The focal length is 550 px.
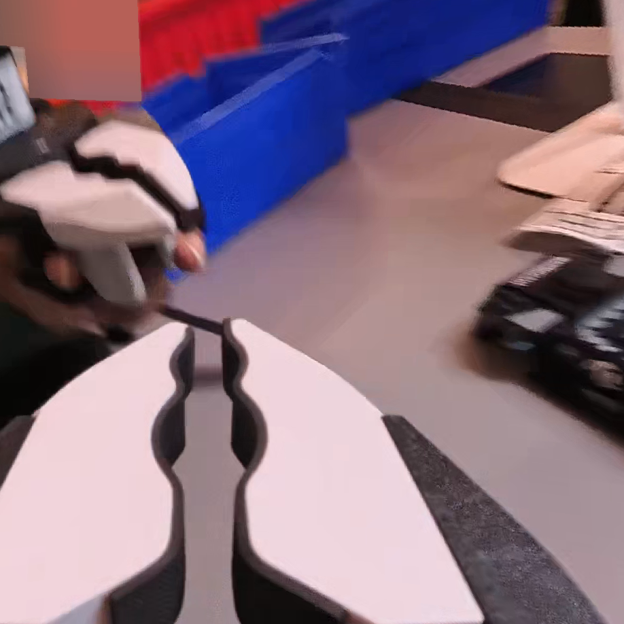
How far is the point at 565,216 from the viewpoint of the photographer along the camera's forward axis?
0.36m

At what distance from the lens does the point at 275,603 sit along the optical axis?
0.07 metres

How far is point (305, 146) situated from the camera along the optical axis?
520 mm

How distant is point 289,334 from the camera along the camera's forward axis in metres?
0.36

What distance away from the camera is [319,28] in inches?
30.91

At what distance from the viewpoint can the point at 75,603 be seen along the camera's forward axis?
0.190 feet

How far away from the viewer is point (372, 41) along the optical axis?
62.6cm

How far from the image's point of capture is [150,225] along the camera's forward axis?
18.3 cm

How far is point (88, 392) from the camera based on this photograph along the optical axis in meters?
0.09

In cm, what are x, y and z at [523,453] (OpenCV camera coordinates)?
(8.4, 6.1, 24.6)
